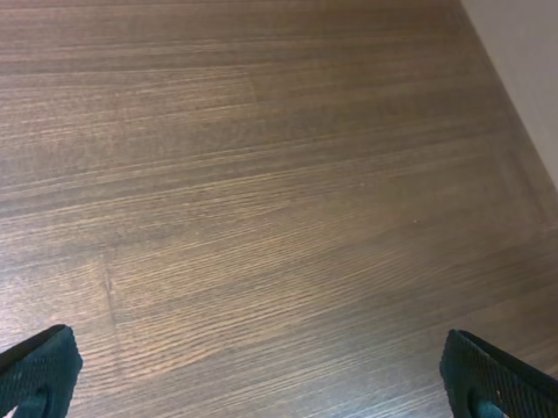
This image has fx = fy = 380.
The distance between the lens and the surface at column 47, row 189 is 29.2 cm.
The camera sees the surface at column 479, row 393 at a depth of 8.2 cm.
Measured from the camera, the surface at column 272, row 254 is 33.0 cm away.
